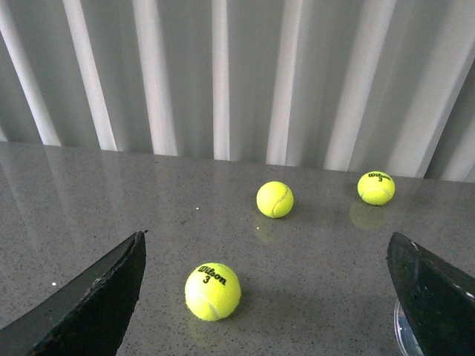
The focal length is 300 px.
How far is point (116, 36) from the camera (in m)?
0.636
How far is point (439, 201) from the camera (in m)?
0.627
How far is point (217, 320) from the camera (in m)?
0.367
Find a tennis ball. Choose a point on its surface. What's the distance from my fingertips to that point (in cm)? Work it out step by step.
Where the fingertips would meet: pixel (263, 244), depth ≈ 10.2 cm
Tennis ball: pixel (211, 288), depth ≈ 34.1 cm
Forward = object depth - fingertip depth = 34.1 - 10.2 = 23.9 cm
Right of the fingertips ≈ -3.8 cm
Down from the fingertips ≈ 10.2 cm
Total distance = √(forward² + right² + down²) = √(23.9² + (-3.8)² + 10.2²) = 26.3 cm
